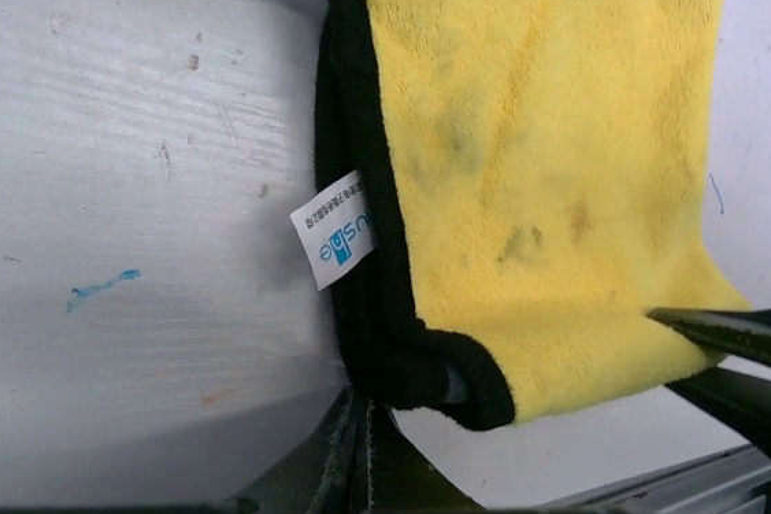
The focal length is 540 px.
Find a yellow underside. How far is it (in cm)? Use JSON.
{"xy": [544, 102], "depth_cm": 15.8}
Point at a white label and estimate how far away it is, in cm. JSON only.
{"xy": [334, 229], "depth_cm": 13.2}
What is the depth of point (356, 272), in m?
0.138
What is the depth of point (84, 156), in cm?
10.9
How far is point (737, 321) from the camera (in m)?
0.152
